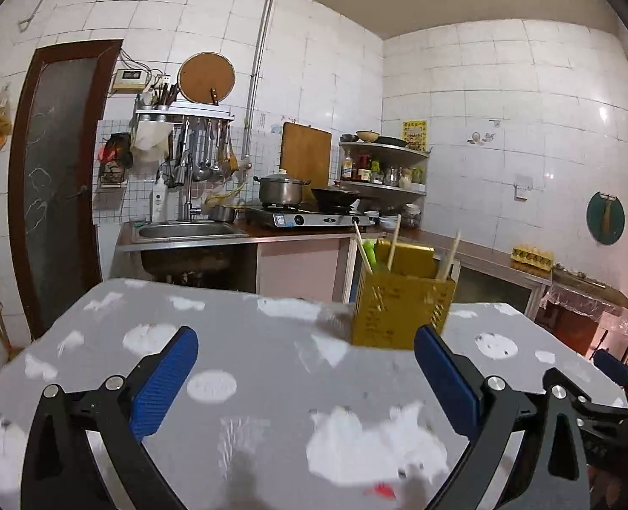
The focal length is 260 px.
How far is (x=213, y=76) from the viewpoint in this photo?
49.42 inches

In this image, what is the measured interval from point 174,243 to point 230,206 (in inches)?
27.06

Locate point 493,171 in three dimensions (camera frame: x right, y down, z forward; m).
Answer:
(1.315, -0.604, 1.524)

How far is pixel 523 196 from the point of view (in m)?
1.36

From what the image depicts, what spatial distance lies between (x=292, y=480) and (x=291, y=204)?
1.34 metres

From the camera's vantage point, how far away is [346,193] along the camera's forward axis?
1.58 meters

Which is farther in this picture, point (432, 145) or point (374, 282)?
point (432, 145)

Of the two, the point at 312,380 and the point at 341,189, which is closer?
the point at 312,380

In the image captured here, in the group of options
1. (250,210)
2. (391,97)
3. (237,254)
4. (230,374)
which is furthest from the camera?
(391,97)

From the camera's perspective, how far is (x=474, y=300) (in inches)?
49.86

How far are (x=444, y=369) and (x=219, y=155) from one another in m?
1.60

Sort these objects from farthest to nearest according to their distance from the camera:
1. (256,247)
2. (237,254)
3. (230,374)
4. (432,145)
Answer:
(432,145), (237,254), (256,247), (230,374)

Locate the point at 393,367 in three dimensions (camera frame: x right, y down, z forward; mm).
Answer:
(118, 166, 353)

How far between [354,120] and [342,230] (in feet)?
3.83

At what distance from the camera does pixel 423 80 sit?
1.82 metres

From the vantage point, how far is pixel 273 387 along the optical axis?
11.53 inches

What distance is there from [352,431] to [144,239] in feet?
3.22

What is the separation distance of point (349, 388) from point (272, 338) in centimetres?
15.0

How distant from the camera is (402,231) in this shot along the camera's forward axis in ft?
6.05

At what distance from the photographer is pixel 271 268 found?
1264 mm

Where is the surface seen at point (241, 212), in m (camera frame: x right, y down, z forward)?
(-0.462, -0.272, 1.620)

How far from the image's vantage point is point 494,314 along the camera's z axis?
0.54m

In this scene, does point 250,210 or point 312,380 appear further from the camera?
point 250,210
